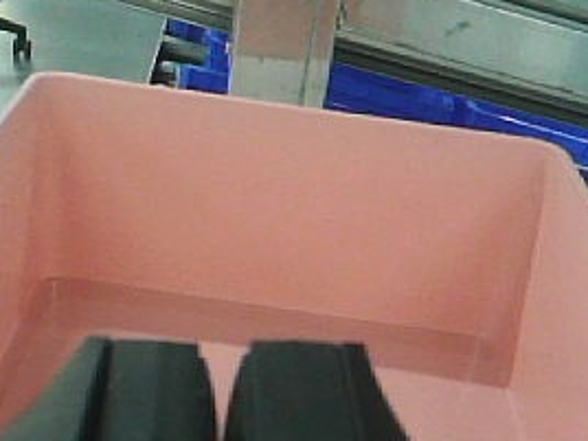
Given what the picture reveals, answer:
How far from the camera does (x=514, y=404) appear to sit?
48.4 centimetres

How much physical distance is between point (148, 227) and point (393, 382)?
0.442 feet

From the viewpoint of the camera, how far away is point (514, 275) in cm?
51.0

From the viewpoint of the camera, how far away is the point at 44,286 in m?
0.508

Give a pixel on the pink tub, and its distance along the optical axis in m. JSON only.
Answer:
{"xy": [273, 209], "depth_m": 0.507}

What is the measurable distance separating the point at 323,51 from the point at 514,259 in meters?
0.178

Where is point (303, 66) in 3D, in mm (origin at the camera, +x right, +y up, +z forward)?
(6, 88, 618)

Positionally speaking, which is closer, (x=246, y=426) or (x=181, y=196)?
(x=246, y=426)

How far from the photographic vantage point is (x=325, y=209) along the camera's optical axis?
0.507 m

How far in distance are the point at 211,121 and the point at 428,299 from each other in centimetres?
13.5

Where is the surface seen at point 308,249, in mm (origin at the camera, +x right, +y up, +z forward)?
(7, -13, 516)

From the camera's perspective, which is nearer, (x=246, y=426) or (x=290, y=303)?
(x=246, y=426)

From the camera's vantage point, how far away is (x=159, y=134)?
495mm

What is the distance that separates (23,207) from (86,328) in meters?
0.063

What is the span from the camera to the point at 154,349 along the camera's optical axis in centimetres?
11.0

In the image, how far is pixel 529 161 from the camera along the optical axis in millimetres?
495

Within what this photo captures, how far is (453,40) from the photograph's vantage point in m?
0.749
